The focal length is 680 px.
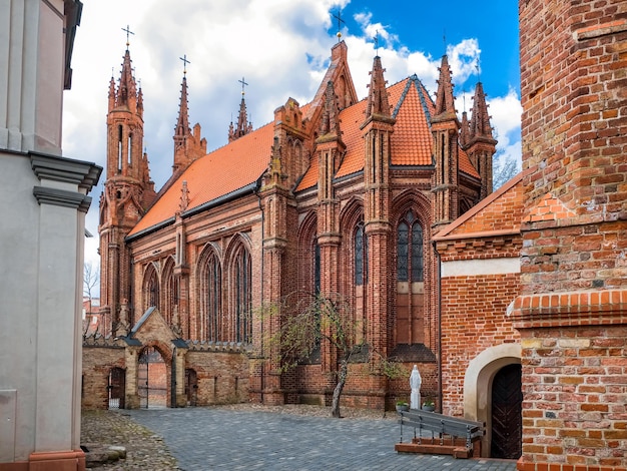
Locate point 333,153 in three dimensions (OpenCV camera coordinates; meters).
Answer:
(0.77, -3.20, 26.56)

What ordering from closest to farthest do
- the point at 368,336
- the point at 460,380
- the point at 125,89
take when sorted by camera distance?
the point at 460,380 < the point at 368,336 < the point at 125,89

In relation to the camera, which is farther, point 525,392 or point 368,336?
point 368,336

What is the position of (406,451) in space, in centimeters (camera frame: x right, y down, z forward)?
(170, 396, 1243)

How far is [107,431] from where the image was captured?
1659cm

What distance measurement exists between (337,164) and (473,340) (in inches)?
605

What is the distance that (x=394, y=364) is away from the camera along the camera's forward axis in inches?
899

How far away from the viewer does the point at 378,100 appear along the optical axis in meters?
24.5

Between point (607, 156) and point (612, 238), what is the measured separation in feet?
2.18

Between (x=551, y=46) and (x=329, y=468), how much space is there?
24.6 feet

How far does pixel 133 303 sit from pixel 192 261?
29.4ft

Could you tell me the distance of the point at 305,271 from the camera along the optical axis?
91.7ft

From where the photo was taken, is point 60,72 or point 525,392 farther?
point 60,72

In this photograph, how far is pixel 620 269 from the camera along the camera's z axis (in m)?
5.39

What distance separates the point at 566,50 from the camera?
5906 mm

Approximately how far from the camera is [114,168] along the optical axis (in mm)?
42031

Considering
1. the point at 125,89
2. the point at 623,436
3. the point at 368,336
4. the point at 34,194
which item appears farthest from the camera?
the point at 125,89

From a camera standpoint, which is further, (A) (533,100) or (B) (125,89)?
(B) (125,89)

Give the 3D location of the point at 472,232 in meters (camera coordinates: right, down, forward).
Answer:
(2.87, -0.05, 12.26)

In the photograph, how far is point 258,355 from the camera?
27.7 meters

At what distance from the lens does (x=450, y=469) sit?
34.0 feet

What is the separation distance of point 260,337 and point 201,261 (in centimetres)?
738

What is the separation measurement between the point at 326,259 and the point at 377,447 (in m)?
12.8
